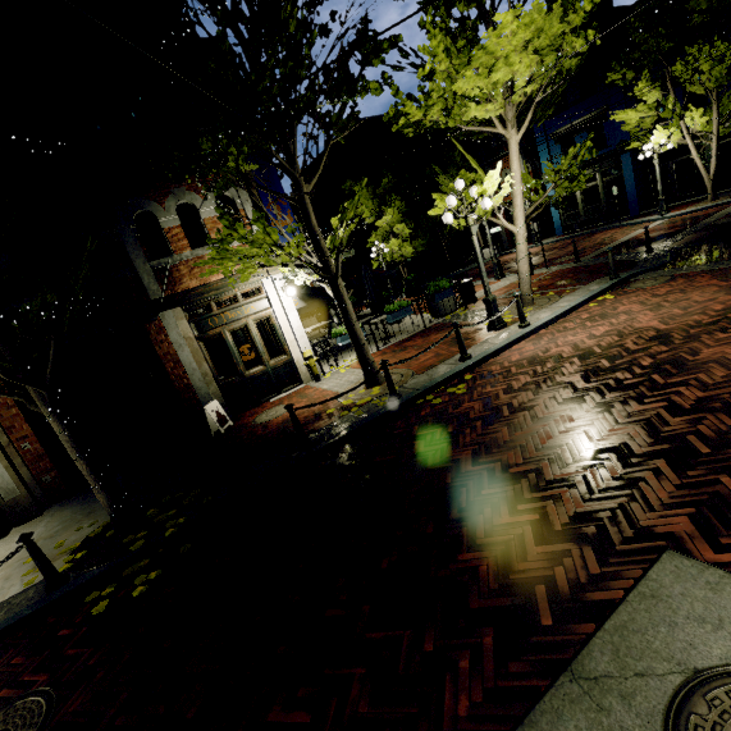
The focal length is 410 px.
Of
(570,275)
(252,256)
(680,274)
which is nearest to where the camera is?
(252,256)

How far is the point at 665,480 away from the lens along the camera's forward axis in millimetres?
3778

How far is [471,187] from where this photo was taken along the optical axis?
9.37 meters

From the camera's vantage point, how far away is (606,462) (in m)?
4.31

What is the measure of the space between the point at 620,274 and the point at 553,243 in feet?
53.4

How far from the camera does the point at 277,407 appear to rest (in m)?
10.6

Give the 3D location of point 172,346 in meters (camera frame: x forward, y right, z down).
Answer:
(10.24, -4.80, -0.46)

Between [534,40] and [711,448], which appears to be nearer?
[711,448]

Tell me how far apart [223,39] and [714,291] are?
9.59 metres

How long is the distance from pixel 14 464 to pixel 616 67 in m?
27.4

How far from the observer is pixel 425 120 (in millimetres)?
9630

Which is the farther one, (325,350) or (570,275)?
(570,275)

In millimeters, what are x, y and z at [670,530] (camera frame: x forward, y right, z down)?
(3243, 2465, 1340)

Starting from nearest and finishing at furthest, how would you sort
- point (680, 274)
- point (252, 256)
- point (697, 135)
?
point (252, 256)
point (680, 274)
point (697, 135)

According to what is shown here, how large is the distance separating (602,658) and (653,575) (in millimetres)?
798

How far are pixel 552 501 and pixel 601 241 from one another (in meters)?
20.2

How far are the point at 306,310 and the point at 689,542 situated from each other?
39.7 ft

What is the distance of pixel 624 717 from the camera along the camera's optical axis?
2.19m

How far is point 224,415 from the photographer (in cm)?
1040

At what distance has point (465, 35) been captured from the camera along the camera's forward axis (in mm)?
8065

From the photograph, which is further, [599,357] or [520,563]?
[599,357]

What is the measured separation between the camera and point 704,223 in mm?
15280

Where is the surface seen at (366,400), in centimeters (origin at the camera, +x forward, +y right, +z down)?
(849, 3, 73)
